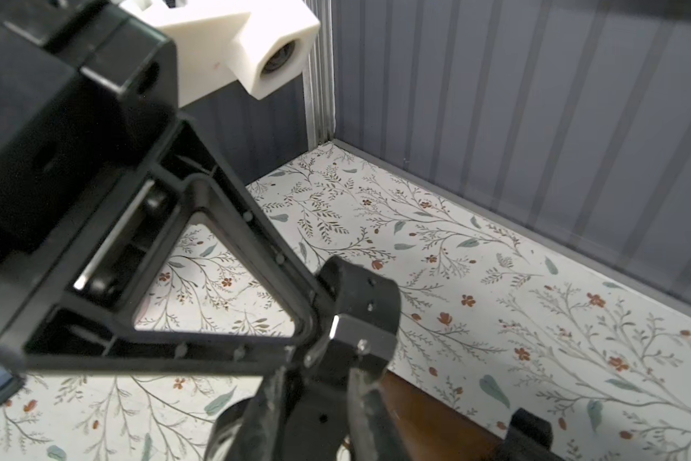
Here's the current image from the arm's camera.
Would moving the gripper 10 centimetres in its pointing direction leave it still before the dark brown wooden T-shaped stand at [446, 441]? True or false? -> False.
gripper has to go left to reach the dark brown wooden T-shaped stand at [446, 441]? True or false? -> False.
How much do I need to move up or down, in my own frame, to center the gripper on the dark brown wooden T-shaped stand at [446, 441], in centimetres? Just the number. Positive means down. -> 11.3
